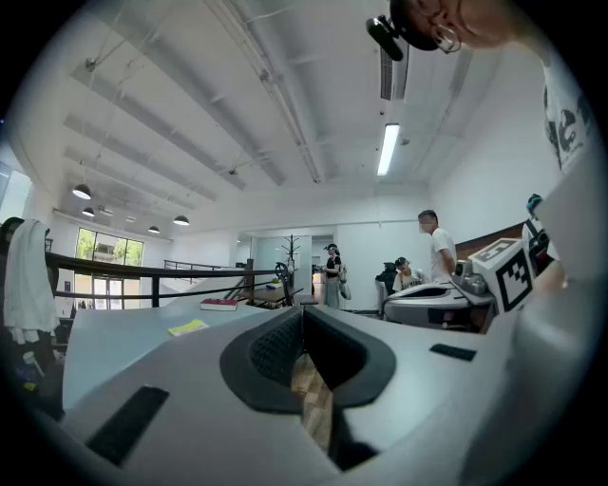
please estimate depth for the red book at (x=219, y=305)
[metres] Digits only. 0.95
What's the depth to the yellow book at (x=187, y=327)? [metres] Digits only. 0.54
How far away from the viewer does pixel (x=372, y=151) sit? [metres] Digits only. 2.69
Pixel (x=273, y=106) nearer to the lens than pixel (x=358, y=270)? Yes
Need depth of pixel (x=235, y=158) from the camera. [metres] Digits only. 3.25
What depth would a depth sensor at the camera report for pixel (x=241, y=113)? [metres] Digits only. 2.01
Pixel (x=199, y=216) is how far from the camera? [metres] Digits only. 5.22
